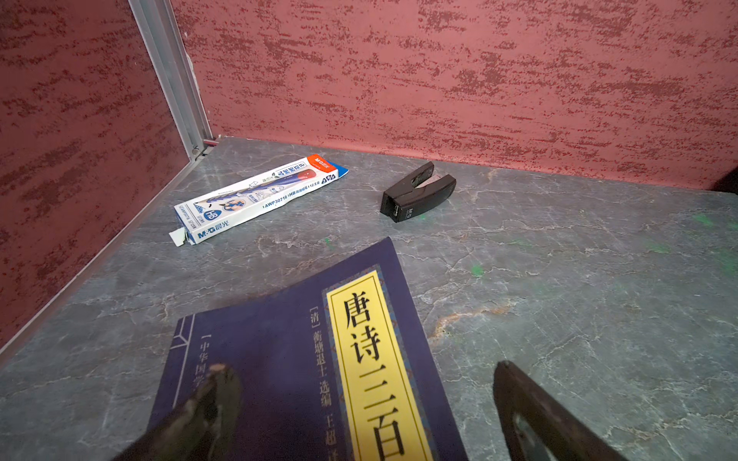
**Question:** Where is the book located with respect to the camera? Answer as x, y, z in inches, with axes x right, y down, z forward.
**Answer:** (-1.7, 2.4, 5.0)

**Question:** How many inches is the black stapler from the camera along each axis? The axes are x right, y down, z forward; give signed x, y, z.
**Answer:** (2.4, -1.7, 12.2)

